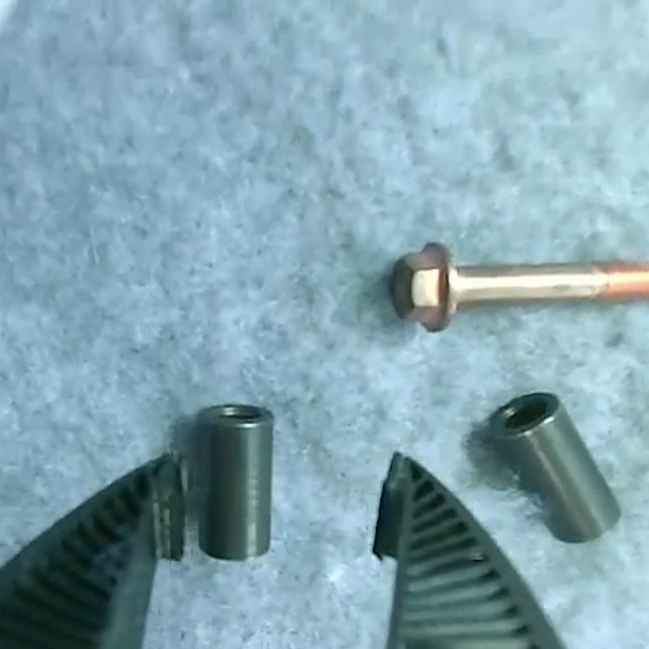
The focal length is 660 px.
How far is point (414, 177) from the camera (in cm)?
15.5
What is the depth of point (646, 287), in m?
0.154
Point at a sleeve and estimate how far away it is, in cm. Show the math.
Location: (237, 483)
Opposite edges: (224, 405), (224, 559)
Span in pixels = 559 - 405 = 154 px
Real span ≈ 3.6 cm
Distance from the camera = focal length · real span / span in pixels = 660 · 3.6 / 154 = 15.4 cm
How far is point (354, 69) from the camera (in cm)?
15.0
